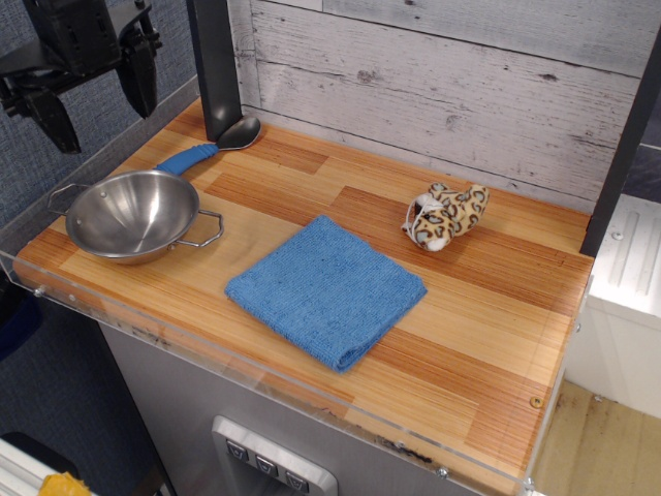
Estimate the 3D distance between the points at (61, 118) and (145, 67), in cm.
5.8
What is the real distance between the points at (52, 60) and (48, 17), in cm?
2.9
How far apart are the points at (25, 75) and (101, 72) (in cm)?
4.3
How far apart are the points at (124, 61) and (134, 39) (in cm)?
1.4
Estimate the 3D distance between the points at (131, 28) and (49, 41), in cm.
5.4
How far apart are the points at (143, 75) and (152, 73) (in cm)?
0.6
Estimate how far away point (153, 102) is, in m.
0.403
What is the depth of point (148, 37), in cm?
38.4
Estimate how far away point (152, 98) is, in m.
0.401
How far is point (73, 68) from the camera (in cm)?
33.3
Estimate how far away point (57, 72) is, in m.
0.364
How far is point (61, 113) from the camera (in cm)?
36.3
